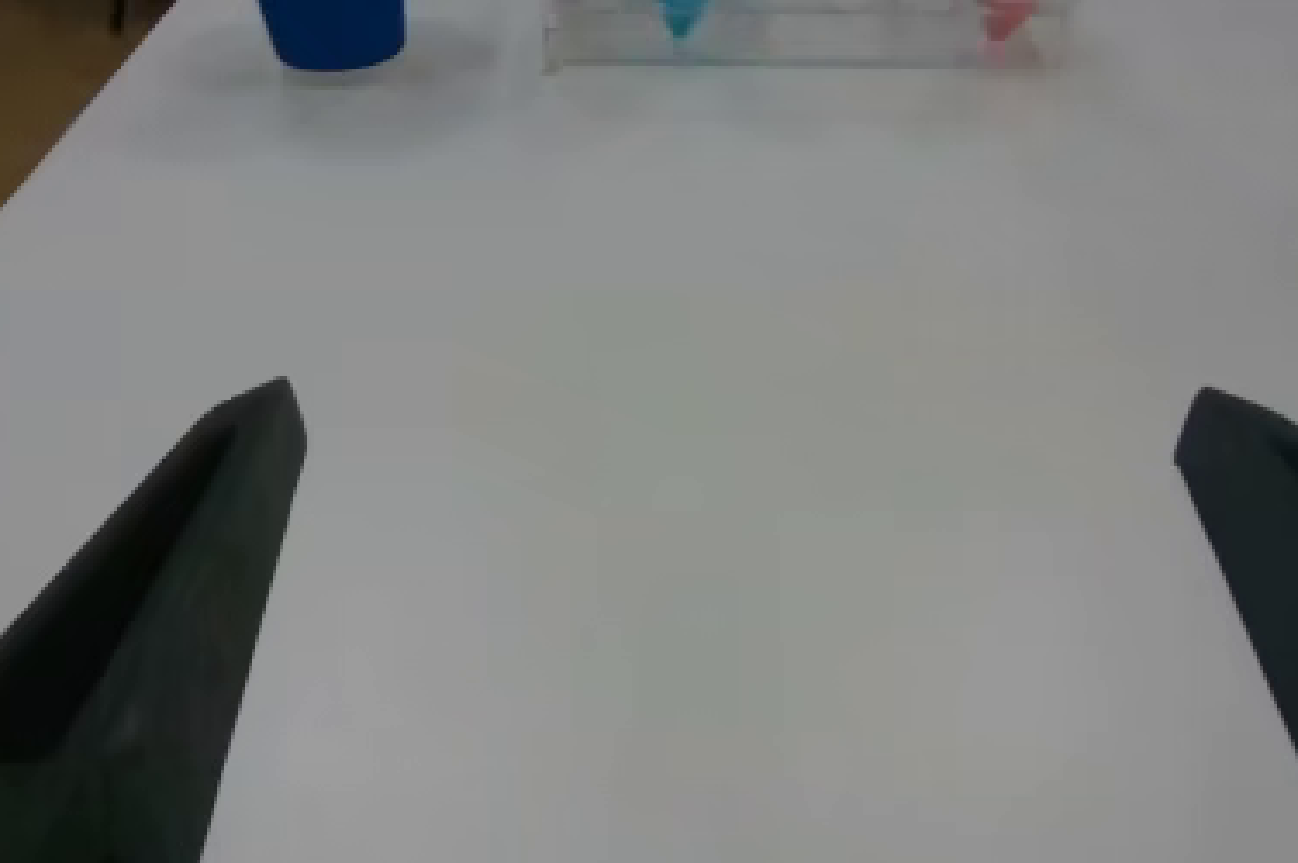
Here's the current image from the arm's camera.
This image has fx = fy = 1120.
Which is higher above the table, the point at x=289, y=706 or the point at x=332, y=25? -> point at x=332, y=25
